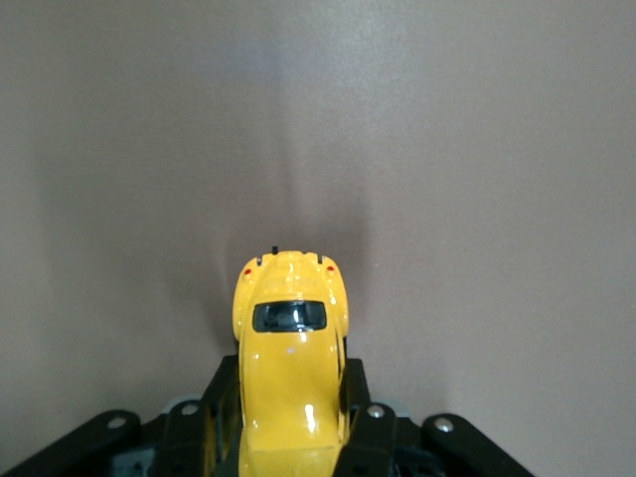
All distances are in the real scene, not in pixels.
[request] Straight-line distance, pixel (x=409, y=62) to pixel (x=209, y=108)?
[reply] Estimated: 0.090m.
[request] Which of pixel (x=295, y=367) and pixel (x=209, y=108) is the camera farther from?
[reply] I think pixel (x=209, y=108).
[request] how far is it pixel (x=485, y=370) to pixel (x=295, y=367)
[reply] They're about 0.099m apart.
